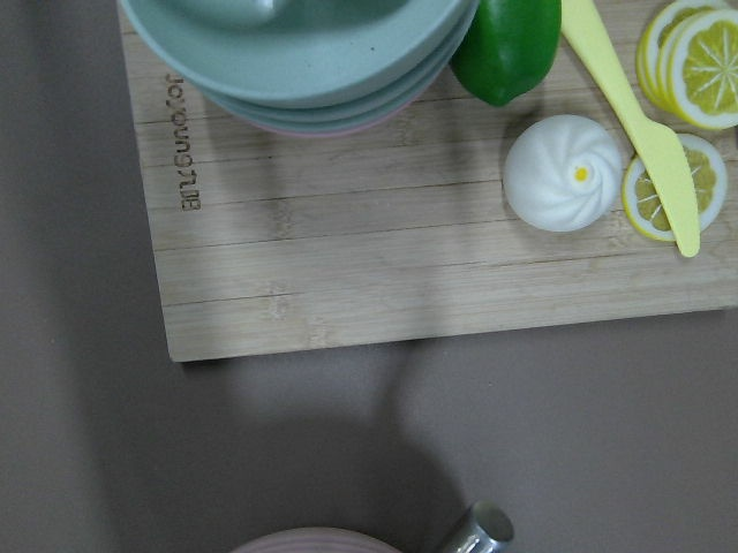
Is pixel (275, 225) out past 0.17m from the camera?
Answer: yep
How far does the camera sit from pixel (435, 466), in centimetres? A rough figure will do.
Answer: roughly 33cm
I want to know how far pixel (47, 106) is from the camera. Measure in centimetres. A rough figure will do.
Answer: roughly 29cm
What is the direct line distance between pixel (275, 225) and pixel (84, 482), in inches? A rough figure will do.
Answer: roughly 8in
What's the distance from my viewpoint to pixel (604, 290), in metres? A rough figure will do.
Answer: roughly 0.31m
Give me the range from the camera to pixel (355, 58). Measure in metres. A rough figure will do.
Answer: roughly 0.22m
